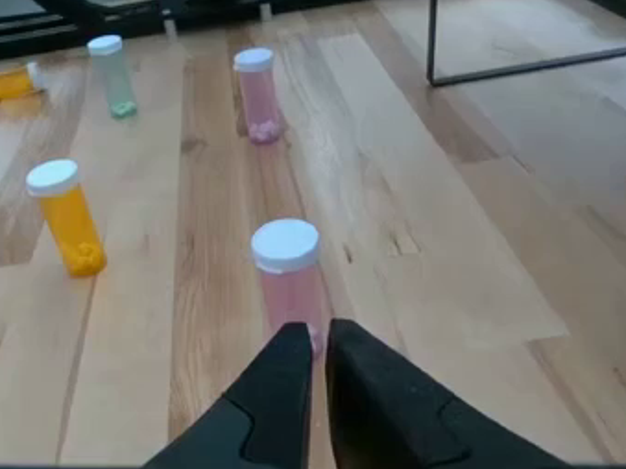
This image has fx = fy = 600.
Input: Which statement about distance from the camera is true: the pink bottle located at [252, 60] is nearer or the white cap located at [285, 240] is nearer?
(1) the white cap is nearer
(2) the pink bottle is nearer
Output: (1)
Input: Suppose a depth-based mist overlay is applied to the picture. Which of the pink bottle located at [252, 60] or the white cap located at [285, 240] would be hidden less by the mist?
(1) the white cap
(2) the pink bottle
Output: (1)
